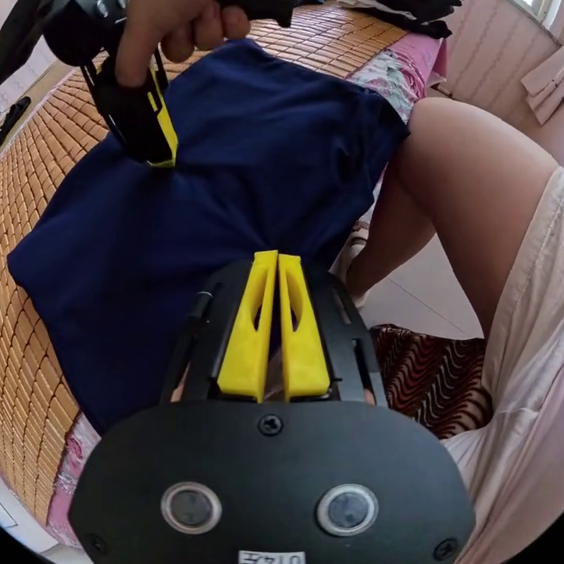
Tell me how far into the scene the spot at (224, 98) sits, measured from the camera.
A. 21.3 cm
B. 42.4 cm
A
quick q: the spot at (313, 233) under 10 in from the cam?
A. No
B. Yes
B
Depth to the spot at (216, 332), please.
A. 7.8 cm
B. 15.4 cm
A
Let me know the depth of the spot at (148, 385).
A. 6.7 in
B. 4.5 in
A
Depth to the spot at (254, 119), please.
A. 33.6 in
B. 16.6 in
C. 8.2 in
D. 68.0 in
C
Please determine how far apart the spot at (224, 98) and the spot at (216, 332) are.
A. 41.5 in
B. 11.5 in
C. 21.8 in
B
